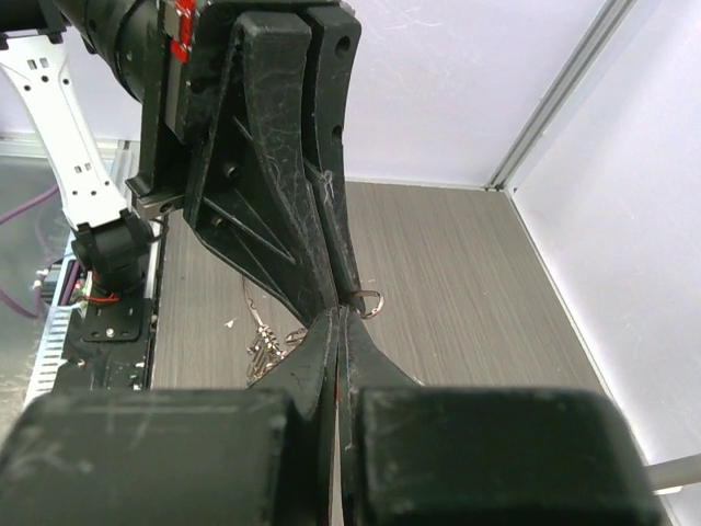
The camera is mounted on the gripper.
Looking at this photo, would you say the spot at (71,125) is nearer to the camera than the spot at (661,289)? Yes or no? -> Yes.
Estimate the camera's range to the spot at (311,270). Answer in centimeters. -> 16.9 centimetres.
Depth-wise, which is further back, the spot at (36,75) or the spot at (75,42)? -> The spot at (75,42).
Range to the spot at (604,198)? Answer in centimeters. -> 74.7 centimetres.
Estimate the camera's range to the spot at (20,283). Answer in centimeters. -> 59.0 centimetres.
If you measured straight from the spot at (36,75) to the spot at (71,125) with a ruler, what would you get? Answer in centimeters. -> 5.2 centimetres.
